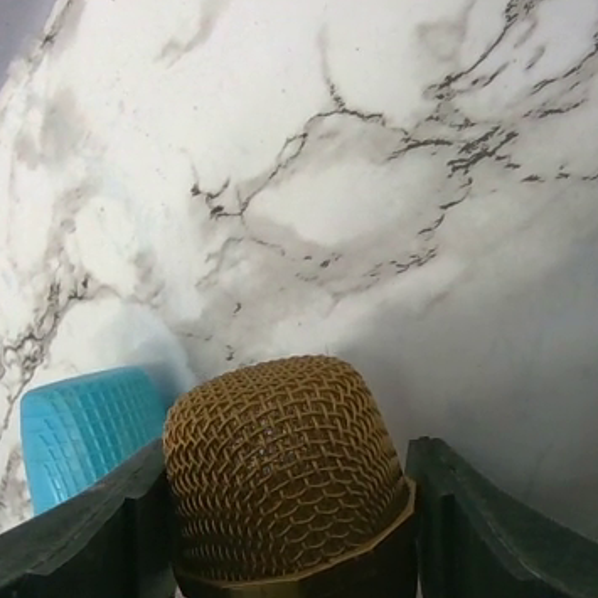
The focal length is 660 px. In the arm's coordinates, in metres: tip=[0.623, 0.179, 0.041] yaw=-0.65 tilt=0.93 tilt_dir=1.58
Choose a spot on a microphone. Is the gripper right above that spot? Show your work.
Microphone: at (295, 551)
Where the gripper would land: (358, 434)
Error right in the image ≈ 0.024 m (as if seen from straight overhead; perspective puts the point's pixel left of the landing spot)
Error up in the image ≈ -0.005 m
Image right, in the arm's axes = (cos(yaw), sin(yaw)) = (cos(-0.65), sin(-0.65)) = (0.796, -0.605)
Image up, in the arm's axes = (-sin(yaw), cos(yaw)) = (0.605, 0.796)
Move = error right · image right + error up · image up = 0.024 · (0.796, -0.605) + (-0.005) · (0.605, 0.796) = (0.016, -0.018) m
Target = tip + move = (0.623, 0.179) + (0.016, -0.018) = (0.639, 0.161) m
Length of the move = √(0.016² + (-0.018)²) = 0.024 m
Lined up (within 0.02 m)? 0.024 ≥ 0.02, so no
